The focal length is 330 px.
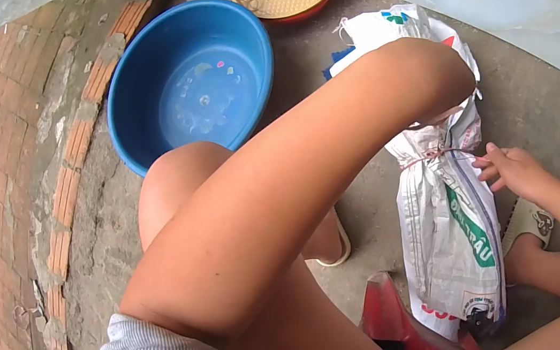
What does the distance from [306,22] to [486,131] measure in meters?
0.51

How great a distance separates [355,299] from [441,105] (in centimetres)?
61.1

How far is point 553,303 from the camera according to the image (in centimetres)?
55.1

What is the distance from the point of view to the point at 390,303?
20.27 inches

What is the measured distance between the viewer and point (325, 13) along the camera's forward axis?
745mm

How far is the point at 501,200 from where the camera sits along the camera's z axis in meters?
0.64

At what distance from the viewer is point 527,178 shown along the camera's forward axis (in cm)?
31.0

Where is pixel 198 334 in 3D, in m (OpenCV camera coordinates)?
(-0.057, 0.096, 0.188)

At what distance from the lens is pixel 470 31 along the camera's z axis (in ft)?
2.15

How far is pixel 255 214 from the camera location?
7.07 inches

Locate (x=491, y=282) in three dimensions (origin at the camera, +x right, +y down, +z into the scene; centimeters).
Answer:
(30.4, 15.9, 39.2)

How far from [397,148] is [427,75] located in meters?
0.36

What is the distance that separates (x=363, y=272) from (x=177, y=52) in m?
0.70

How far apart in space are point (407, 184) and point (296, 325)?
1.088ft

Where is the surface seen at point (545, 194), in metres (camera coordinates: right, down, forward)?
(0.299, 0.018, 0.287)

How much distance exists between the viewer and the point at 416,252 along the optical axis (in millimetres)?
523

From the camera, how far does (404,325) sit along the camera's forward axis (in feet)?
1.35
